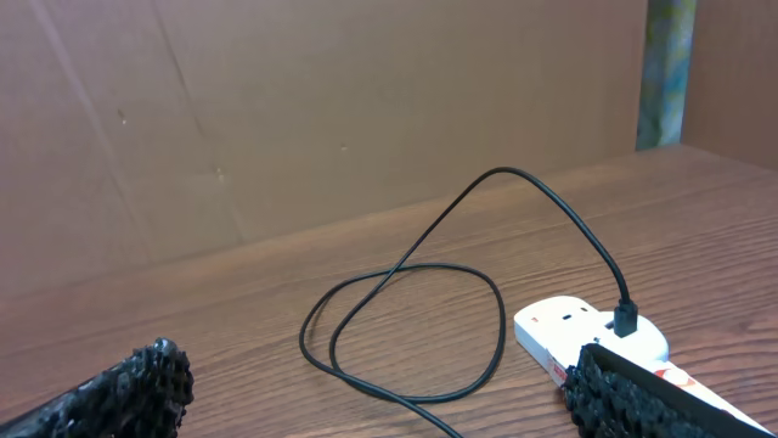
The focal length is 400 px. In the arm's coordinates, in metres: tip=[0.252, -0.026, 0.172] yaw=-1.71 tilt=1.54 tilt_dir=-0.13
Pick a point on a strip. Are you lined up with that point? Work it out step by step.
Strip: at (571, 331)
Spot straight below the gripper: below the picture
Offset right in the picture ≈ 0.112 m
Offset up in the picture ≈ 0.164 m
Picture right, in the arm's axes = (cos(yaw), sin(yaw)) = (cos(-1.71), sin(-1.71)) = (-0.139, -0.990)
Picture up, in the arm's axes = (-sin(yaw), cos(yaw)) = (0.990, -0.139)
Move = offset right × picture right + offset up × picture up = 0.112 × (-0.139, -0.990) + 0.164 × (0.990, -0.139) = (0.147, -0.134) m
Goal = tip + move = (0.252, -0.026) + (0.147, -0.134) = (0.399, -0.160) m
Distance to move = √(0.147² + (-0.134)²) = 0.199 m
Lined up (within 0.02 m)? 0.199 ≥ 0.02, so no
